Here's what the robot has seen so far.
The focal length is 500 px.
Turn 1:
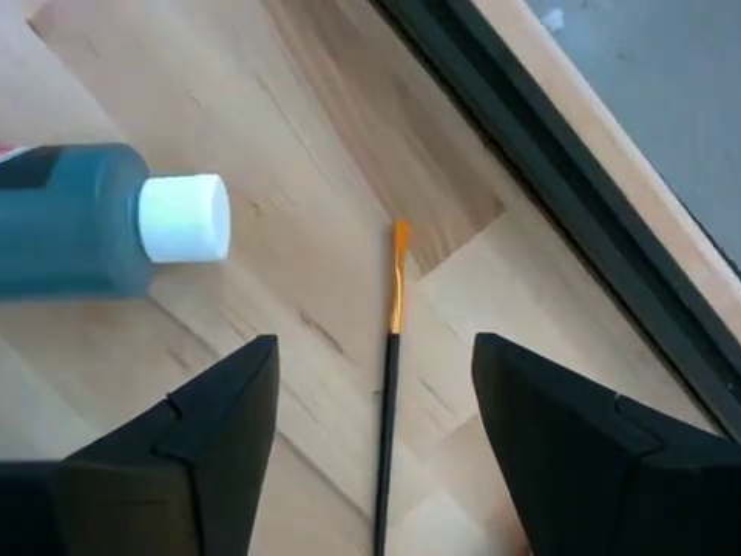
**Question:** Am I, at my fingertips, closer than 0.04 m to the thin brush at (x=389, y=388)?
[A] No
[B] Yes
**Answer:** A

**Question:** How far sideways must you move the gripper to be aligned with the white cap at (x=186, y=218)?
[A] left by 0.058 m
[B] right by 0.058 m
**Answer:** A

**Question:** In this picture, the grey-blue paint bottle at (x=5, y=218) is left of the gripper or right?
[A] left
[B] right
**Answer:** A

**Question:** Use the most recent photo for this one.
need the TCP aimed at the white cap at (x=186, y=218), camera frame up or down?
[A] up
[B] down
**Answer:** A

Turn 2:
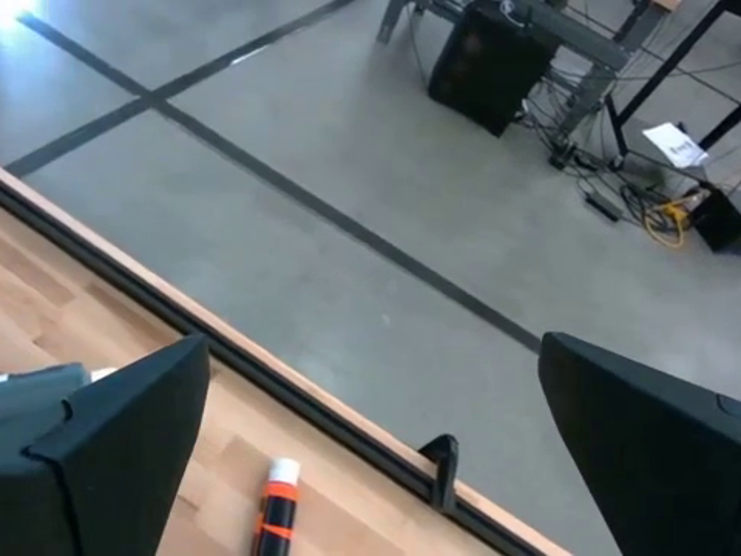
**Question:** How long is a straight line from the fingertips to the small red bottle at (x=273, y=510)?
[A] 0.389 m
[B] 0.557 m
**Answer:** A

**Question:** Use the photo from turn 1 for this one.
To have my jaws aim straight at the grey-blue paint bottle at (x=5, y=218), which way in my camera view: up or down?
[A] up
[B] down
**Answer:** A

